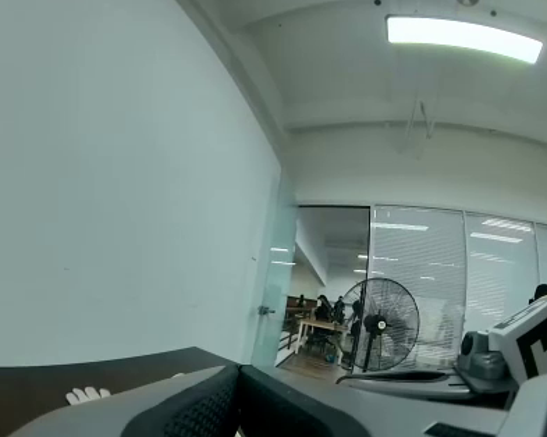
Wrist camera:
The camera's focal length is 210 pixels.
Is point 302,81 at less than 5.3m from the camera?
Yep
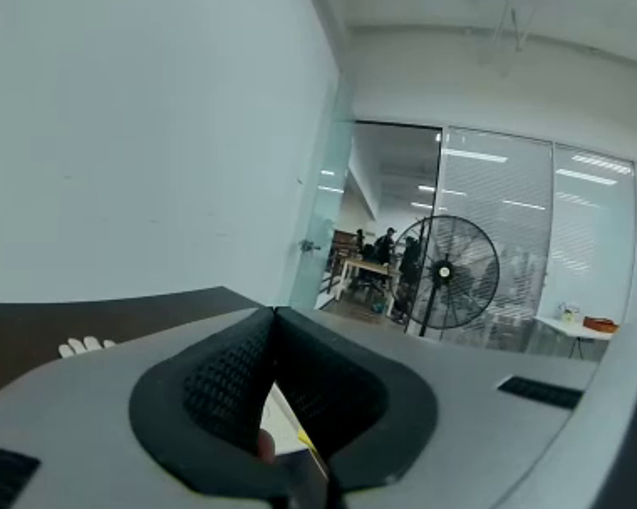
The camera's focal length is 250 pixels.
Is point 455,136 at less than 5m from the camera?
Yep
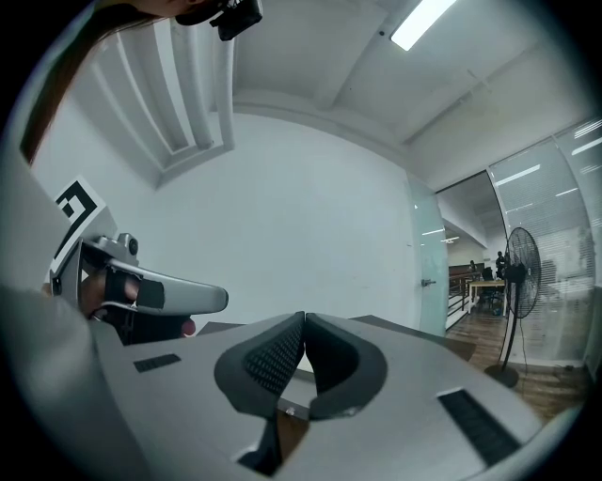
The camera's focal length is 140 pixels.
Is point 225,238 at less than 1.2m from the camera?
Yep
